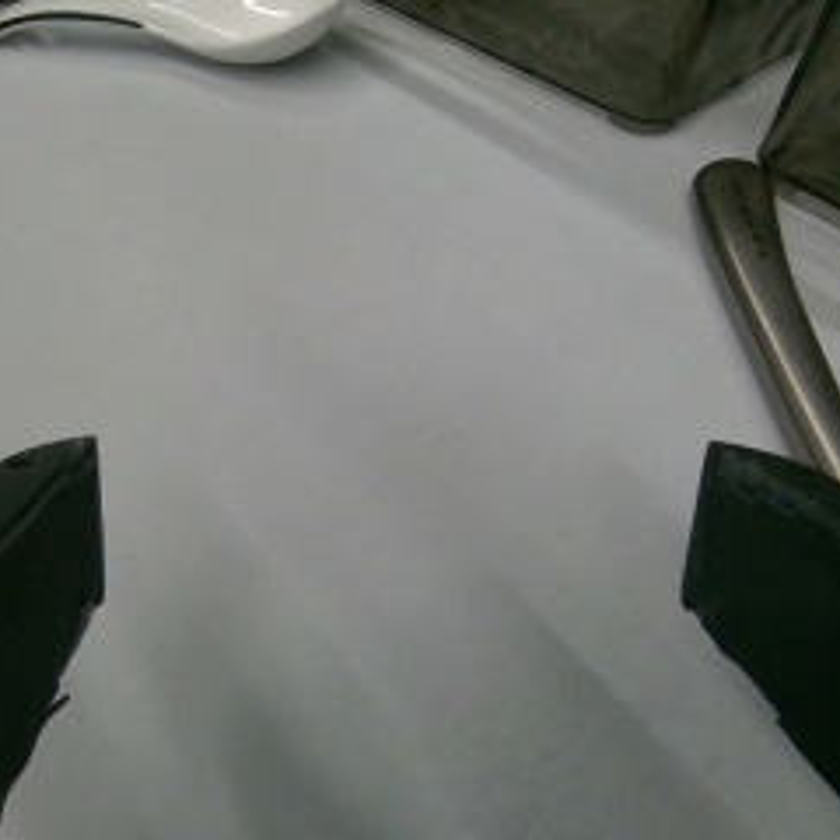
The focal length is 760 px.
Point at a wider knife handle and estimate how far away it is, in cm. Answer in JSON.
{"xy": [733, 183], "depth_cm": 17.7}
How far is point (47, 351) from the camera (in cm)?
16.6
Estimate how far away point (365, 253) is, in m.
0.178
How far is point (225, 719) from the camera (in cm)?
11.6
